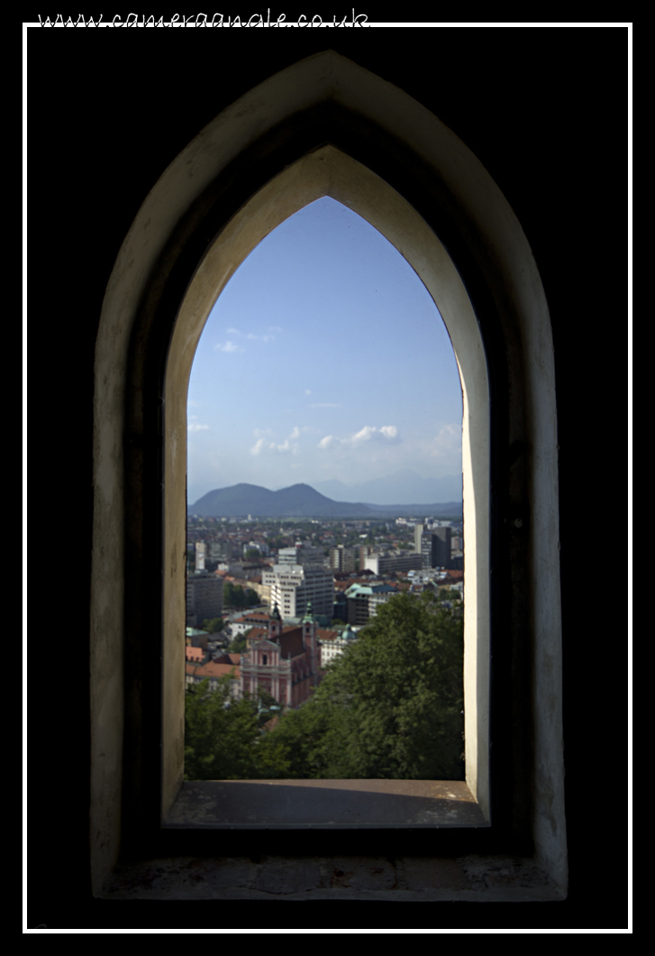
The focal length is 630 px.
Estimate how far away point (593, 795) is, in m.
1.237
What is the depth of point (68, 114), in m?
1.270
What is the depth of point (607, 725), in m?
1.242
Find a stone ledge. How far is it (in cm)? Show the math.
Location: (333, 878)
Endpoints: (108, 878), (562, 894)
Apparent span = √((562 - 108)² + (894 - 878)²) = 454 px
Actual span ≈ 97.2 cm
Depth = focal length · actual span / apparent span = 630 · 97.2 / 454 = 134.9 cm
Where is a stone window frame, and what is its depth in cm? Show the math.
Location: (149, 426)
Endpoints: (309, 59), (469, 844)
Apparent span = √((469 - 309)² + (844 - 59)²) = 801 px
Actual span ≈ 185.0 cm
Depth = focal length · actual span / apparent span = 630 · 185.0 / 801 = 145.5 cm
